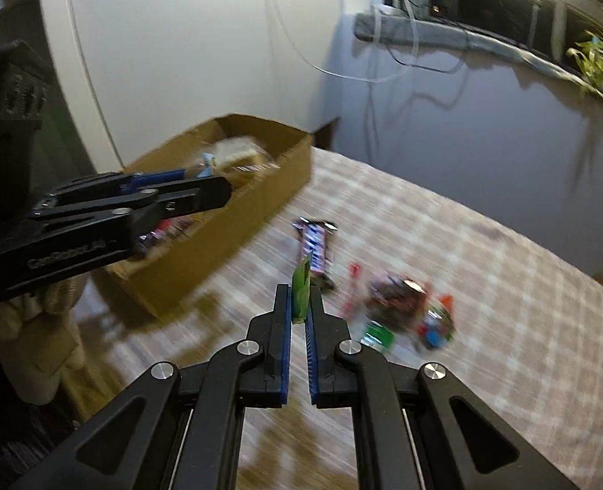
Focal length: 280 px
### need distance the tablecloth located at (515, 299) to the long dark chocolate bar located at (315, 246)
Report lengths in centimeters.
21.1

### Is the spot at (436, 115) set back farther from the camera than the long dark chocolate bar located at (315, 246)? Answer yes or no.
yes

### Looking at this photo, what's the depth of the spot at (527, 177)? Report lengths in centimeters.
49.5

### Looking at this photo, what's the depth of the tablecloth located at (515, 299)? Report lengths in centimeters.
20.9

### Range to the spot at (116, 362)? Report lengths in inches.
7.3

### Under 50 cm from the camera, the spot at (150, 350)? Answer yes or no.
yes

